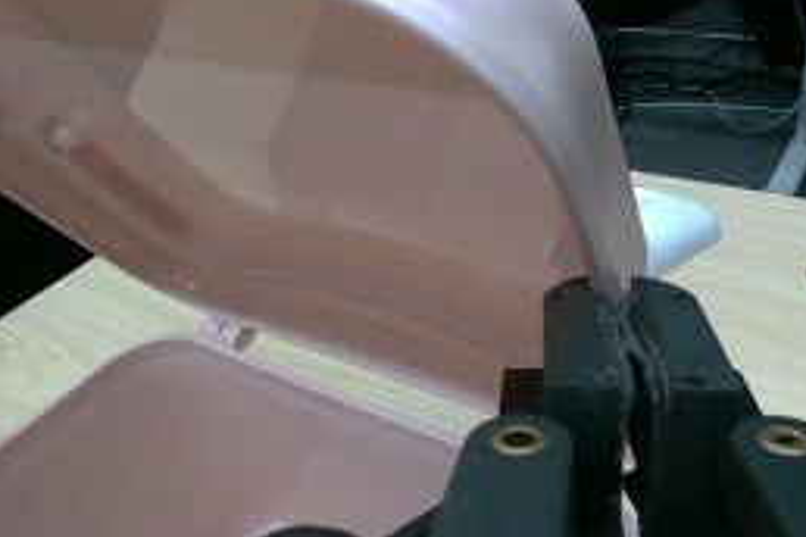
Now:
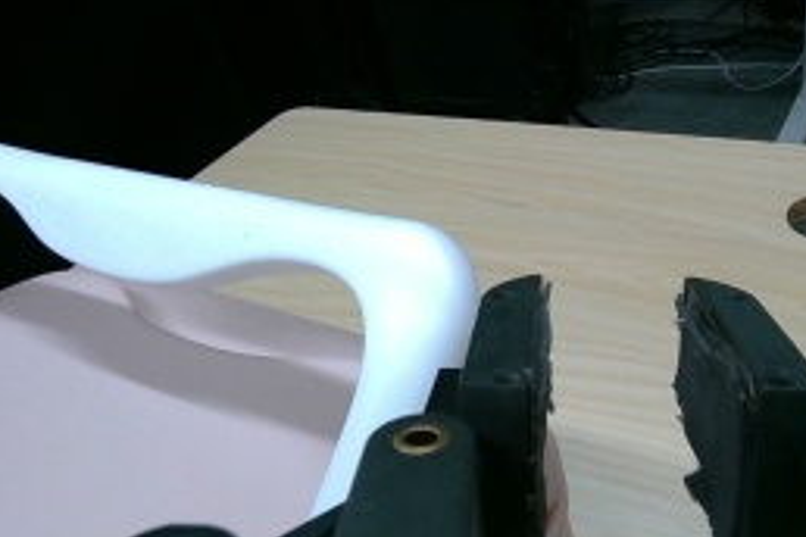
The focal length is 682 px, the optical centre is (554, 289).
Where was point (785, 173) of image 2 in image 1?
[804, 227]
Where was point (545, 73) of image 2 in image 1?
hidden
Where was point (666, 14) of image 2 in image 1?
[666, 50]
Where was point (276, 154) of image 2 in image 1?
hidden
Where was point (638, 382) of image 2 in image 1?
hidden
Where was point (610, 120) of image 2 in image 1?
hidden
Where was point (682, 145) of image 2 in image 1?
[704, 192]
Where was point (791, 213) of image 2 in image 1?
out of view
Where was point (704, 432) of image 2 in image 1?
on the gripper
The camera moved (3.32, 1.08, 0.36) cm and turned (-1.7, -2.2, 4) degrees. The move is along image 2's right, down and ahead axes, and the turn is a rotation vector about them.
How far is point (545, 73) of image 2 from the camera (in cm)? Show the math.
In image 1: hidden, so can't triangulate
Depth by eye: about 171.4 cm
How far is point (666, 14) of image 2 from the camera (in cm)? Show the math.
In image 1: (666, 50)
Lens distortion: small
With the camera's turn undone = (666, 50) rotated by (1.7, 2.2, -4) degrees = (676, 17)
Parallax in x = 676 - 666 = 10 px
Pixels from centre = 676 - 554 = 122 px
Depth = (focal length * move right - pixels from centre * move ahead) / parallax = (682 * 3.32 - 122 * 0.36) / 10 = (2264.24 - 43.92) / 10 = 2220.32 / 10 = 222.0 cm
